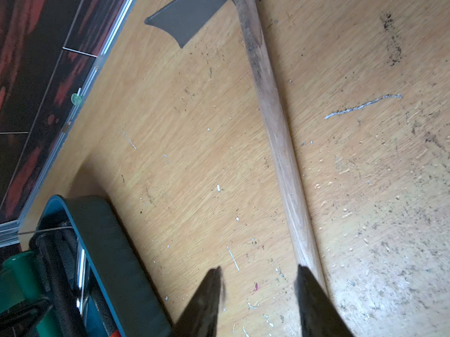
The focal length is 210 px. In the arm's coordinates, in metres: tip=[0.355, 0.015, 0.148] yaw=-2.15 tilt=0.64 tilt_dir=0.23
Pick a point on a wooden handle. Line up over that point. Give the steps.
Wooden handle: pixel (277, 130)
Going straight down, the gripper lands at: (253, 279)
Gap right in the image ~ -0.037 m (measured parallel to the ground, though from here the point appears right of the landing spot)
Gap up in the image ~ 0.074 m
Image right, in the arm's axes = (cos(yaw), sin(yaw)) = (cos(-2.15), sin(-2.15)) = (-0.547, -0.837)
Image up, in the arm's axes = (-sin(yaw), cos(yaw)) = (0.837, -0.547)
Move = gap right * image right + gap up * image up = -0.037 * (-0.547, -0.837) + 0.074 * (0.837, -0.547) = (0.082, -0.010) m
New position = tip + move = (0.355, 0.015) + (0.082, -0.010) = (0.437, 0.005) m
Length of the move = sqrt(0.082**2 + (-0.010)**2) = 0.083 m
Already lined up (within 0.02 m)? 0.083 >= 0.02, so no
